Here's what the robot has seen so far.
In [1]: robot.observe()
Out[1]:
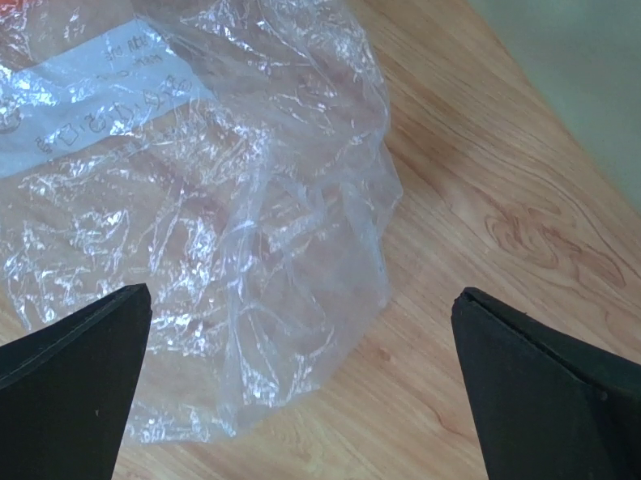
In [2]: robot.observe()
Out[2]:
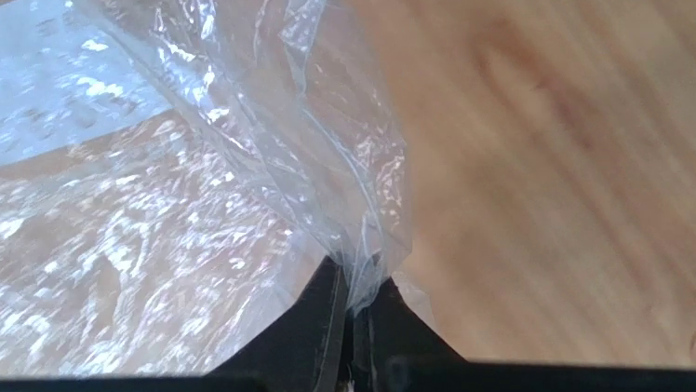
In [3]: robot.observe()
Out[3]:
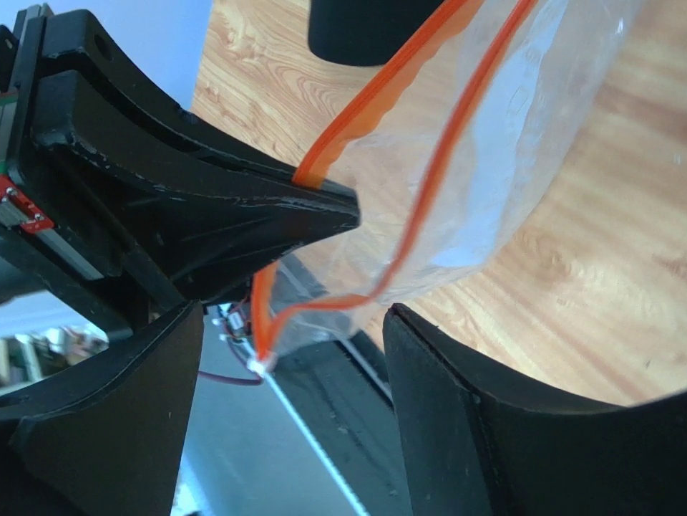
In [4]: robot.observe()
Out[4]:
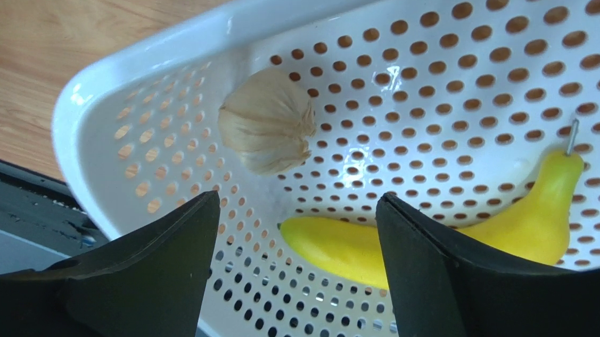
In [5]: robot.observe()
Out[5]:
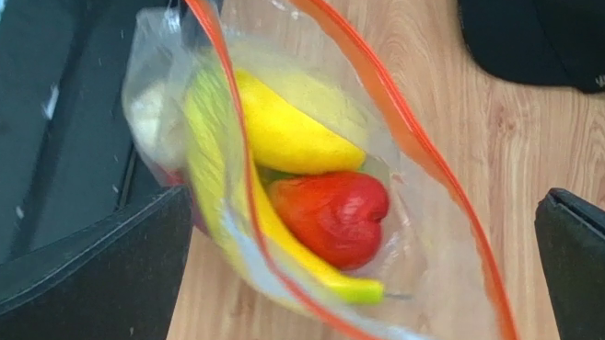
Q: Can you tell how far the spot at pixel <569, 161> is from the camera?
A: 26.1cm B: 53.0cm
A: B
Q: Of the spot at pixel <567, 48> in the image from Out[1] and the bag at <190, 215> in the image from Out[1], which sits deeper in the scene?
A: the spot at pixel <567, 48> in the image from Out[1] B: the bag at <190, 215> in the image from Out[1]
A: B
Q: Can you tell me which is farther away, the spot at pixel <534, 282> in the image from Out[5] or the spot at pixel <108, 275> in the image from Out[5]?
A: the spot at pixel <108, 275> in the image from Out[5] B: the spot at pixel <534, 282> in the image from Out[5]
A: B
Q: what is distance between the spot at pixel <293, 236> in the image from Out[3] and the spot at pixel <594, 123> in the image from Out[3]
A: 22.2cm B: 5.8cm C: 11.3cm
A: A
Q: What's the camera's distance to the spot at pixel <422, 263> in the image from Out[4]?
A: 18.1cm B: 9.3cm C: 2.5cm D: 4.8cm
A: B
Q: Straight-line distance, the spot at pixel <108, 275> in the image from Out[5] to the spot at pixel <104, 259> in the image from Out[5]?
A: 0.3cm
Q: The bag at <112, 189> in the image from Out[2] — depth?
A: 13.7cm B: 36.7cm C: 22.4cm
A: C
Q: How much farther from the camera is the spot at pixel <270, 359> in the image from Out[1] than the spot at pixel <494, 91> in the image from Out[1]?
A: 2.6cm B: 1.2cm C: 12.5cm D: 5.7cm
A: D
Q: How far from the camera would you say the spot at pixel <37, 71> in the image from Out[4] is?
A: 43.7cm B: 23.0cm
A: B
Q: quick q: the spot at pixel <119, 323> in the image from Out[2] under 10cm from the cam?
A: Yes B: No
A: B
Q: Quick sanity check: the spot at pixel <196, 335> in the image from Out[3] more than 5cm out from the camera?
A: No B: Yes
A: B
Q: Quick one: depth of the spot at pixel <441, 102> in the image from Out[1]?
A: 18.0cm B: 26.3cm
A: B
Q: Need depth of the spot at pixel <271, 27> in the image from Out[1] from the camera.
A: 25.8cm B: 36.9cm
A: A
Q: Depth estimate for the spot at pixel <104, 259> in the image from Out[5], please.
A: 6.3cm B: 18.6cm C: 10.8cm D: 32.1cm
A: C
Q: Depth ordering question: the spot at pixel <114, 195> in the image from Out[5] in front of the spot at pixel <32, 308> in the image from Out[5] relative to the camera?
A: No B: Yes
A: A
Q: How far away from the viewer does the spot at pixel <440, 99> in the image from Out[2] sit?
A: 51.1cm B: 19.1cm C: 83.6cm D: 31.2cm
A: B
